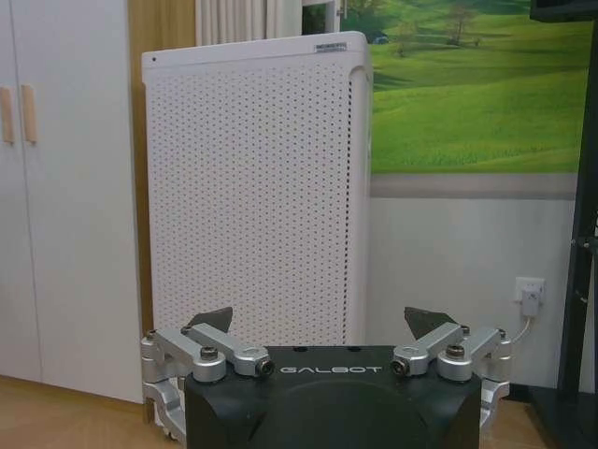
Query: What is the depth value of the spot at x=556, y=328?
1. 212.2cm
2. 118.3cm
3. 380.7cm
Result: 2. 118.3cm
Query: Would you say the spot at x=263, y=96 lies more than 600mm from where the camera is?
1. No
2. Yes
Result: 2. Yes
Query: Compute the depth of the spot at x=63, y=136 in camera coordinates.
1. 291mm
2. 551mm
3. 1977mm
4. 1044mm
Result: 4. 1044mm
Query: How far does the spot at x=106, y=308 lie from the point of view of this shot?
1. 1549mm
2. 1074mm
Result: 2. 1074mm
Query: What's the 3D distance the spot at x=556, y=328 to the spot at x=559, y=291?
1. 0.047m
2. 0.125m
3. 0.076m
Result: 2. 0.125m
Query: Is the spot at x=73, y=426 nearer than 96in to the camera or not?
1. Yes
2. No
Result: 1. Yes
